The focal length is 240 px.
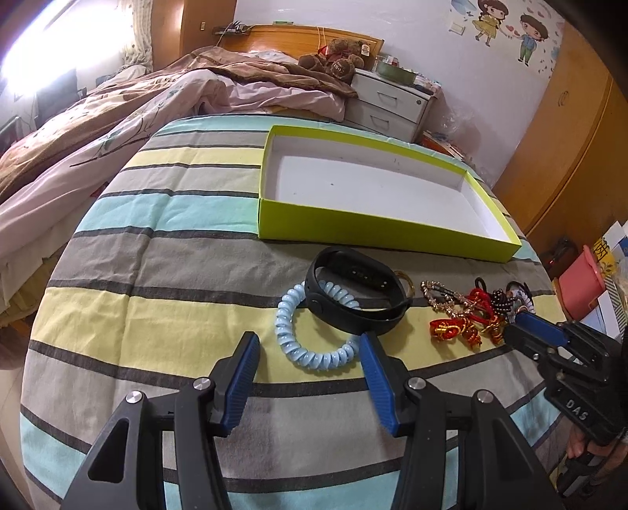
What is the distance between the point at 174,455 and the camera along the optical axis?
0.078 metres

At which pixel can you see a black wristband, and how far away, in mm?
[359,298], 154 mm

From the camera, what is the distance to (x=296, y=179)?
8.63 inches

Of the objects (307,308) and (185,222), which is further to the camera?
(185,222)

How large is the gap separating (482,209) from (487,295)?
170mm

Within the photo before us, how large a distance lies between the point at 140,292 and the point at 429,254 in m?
0.224

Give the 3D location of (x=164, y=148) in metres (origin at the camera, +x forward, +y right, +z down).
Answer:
(0.230, -0.184, -0.157)

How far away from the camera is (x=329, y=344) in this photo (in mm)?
132

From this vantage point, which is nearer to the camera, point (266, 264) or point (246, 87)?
point (266, 264)

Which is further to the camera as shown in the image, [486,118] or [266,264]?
[486,118]

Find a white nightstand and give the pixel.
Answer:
(389, 106)

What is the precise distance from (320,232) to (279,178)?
0.089m

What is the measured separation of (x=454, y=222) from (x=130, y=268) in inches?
12.16

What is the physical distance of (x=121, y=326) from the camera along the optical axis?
4.19 inches

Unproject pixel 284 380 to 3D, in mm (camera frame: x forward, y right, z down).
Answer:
(115, -14, 54)

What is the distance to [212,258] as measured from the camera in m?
0.149

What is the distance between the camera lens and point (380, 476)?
89mm

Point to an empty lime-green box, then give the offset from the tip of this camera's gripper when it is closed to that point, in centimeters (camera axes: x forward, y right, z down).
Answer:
[377,230], offset (3.6, 4.7, -6.6)

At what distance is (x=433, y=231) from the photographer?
0.553 feet

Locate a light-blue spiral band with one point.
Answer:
(314,355)

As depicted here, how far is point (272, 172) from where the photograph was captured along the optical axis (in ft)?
0.720
